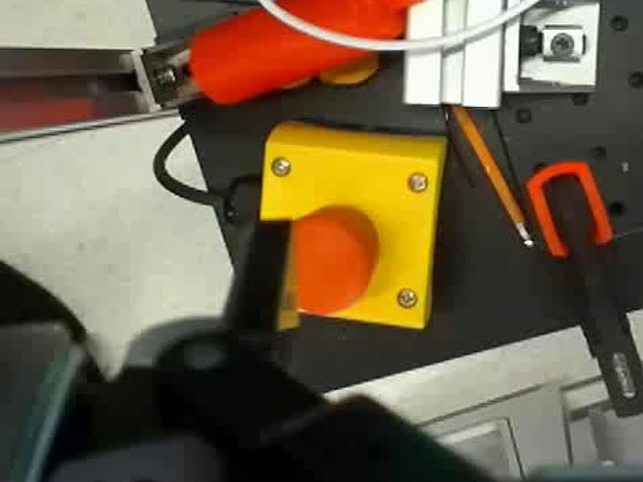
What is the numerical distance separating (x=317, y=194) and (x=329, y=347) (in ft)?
0.314

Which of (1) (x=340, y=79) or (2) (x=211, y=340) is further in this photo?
(1) (x=340, y=79)

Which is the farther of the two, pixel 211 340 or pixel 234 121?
pixel 234 121

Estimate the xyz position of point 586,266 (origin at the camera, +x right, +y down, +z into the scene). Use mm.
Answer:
(120, 11, 443)

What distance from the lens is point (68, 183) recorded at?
1.262 m

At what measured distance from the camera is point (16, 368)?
0.113 m

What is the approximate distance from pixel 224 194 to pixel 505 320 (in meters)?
0.156

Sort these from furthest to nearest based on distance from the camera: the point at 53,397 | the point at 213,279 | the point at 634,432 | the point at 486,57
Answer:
the point at 213,279, the point at 634,432, the point at 486,57, the point at 53,397

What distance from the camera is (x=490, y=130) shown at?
46.5cm

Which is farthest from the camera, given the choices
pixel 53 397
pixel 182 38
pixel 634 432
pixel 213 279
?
pixel 213 279

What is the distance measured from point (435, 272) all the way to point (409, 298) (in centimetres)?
3.5

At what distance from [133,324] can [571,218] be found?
0.908 metres

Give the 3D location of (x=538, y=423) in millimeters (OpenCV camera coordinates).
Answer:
(238, 198, 1098)

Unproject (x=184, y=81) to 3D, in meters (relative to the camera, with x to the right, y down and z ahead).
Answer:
(-0.067, -0.079, 0.491)

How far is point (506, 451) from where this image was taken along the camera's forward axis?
3.507 ft

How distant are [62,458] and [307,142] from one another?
1.188 feet

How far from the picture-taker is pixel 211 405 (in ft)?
0.356

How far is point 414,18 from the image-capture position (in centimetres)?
44.1

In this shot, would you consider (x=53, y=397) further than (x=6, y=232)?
No

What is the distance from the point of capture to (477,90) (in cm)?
43.9

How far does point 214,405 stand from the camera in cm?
10.8

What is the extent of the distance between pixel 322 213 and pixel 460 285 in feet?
0.297

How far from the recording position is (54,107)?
16.53 inches
